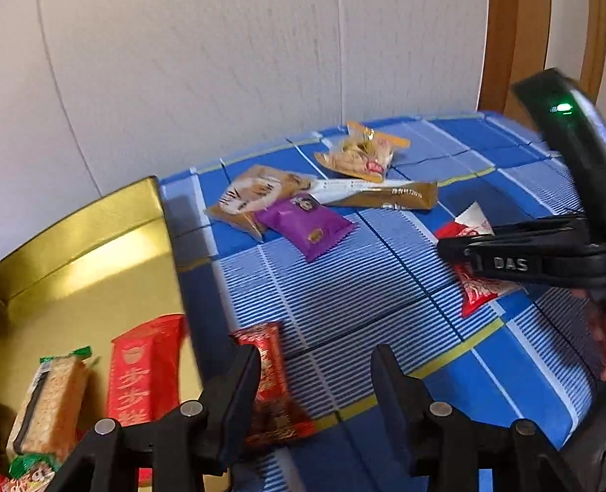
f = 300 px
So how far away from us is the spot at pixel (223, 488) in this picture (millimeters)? ~82 millimeters
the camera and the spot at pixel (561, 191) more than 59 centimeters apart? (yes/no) no
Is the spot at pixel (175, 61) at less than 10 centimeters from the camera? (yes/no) no
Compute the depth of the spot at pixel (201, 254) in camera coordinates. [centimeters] ~24.9 centimeters
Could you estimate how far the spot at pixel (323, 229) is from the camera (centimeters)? ~22.7 centimeters
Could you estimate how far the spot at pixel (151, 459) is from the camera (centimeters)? ~5.9 centimeters
